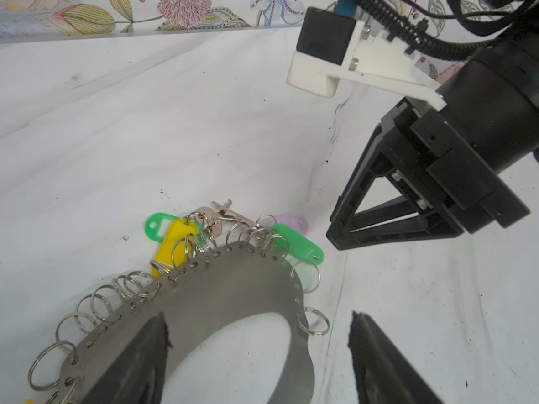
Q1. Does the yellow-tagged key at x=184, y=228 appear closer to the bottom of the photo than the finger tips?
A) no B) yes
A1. A)

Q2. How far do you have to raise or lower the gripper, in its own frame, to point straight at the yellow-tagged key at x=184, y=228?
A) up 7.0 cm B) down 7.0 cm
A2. B)

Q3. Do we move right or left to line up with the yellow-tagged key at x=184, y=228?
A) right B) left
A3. B)

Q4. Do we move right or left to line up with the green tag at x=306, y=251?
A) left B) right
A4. B)

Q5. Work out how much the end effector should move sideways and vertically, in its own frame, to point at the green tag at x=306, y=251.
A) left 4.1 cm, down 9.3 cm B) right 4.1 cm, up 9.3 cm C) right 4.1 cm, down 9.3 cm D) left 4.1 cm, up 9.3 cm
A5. C)

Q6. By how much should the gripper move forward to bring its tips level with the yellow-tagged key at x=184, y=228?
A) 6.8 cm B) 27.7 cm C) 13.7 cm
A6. C)

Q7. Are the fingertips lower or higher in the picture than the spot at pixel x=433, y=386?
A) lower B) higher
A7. B)

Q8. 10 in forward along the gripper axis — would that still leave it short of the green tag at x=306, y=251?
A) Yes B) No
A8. B)

